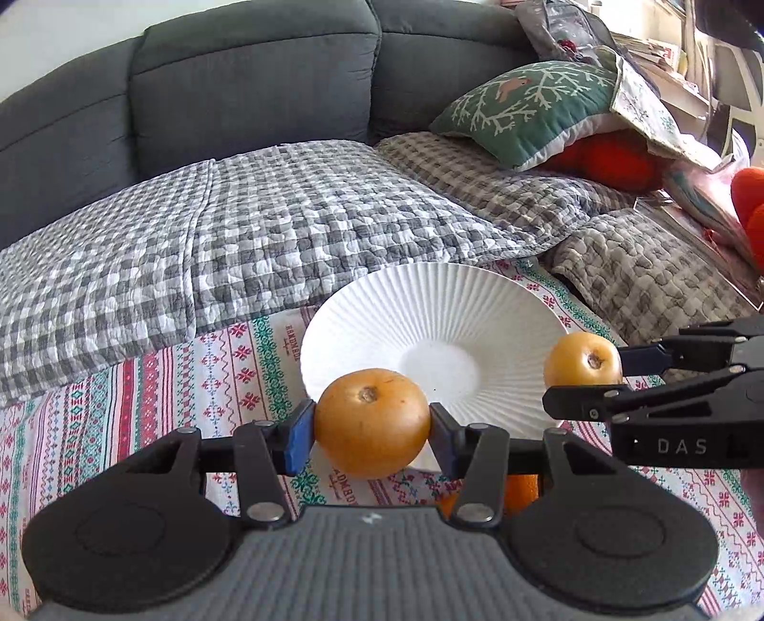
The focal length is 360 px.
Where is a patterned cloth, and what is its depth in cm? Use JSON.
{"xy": [216, 382], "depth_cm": 28.7}
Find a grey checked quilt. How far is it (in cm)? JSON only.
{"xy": [186, 253], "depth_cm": 33.4}
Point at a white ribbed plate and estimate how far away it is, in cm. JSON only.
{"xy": [468, 333], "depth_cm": 30.9}
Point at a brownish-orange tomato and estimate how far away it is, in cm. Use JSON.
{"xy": [372, 414], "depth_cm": 12.5}
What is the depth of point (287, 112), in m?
0.653
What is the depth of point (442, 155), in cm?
60.7
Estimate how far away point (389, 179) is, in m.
0.494
